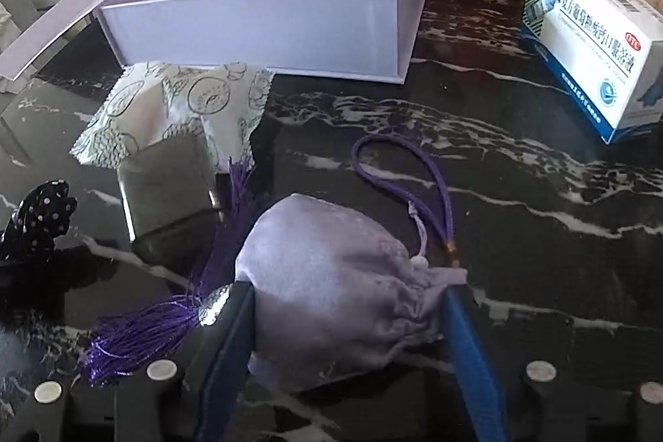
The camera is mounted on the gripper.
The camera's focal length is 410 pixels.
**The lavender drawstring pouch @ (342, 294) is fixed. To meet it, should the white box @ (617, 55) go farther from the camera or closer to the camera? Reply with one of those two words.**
closer

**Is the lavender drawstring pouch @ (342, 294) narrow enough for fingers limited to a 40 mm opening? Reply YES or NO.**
NO

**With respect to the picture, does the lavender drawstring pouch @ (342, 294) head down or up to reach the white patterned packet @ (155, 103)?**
up

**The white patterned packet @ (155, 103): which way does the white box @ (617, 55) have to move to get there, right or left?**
left

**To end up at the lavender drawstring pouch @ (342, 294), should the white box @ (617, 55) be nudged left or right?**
left

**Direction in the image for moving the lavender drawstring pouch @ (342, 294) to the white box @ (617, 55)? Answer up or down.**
up

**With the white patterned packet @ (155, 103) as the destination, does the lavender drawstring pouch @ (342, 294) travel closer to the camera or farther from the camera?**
farther

